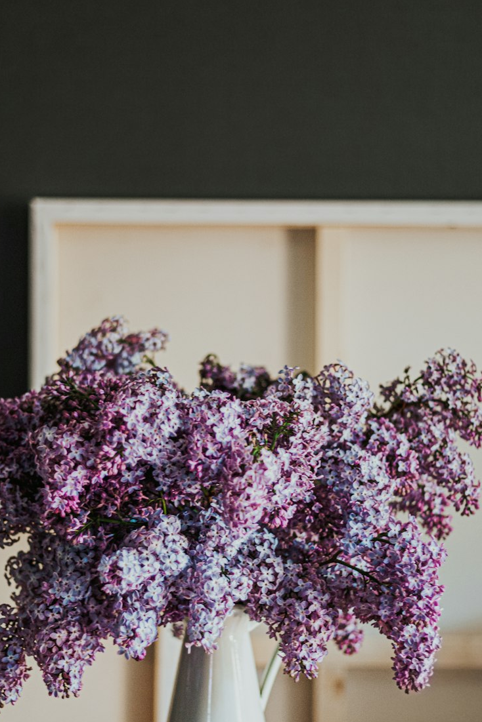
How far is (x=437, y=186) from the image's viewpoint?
1.70 meters

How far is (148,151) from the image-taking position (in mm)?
1691

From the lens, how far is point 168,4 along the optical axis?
1699 mm

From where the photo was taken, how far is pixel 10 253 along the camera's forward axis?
1673 millimetres

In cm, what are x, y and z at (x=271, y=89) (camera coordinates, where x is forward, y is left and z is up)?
(170, -5, 49)

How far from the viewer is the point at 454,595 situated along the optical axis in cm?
165

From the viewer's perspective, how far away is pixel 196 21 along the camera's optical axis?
5.58 feet

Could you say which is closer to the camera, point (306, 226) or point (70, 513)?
point (70, 513)

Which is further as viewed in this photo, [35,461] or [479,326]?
[479,326]

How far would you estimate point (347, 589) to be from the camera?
3.32 feet

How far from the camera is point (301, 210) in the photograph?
1.65 metres

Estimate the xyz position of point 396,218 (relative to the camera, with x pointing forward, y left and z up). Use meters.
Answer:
(1.65, -0.27, 0.25)

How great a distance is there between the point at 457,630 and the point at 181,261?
822 millimetres

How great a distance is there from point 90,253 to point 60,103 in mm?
277

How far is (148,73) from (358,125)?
1.28 feet

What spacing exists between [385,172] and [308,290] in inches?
10.0

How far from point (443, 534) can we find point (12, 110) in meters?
1.08

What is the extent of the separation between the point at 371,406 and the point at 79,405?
0.38 meters

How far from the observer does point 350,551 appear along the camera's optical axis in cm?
101

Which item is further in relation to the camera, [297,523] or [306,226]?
[306,226]

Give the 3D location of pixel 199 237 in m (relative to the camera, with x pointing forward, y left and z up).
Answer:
(1.68, 0.07, 0.22)
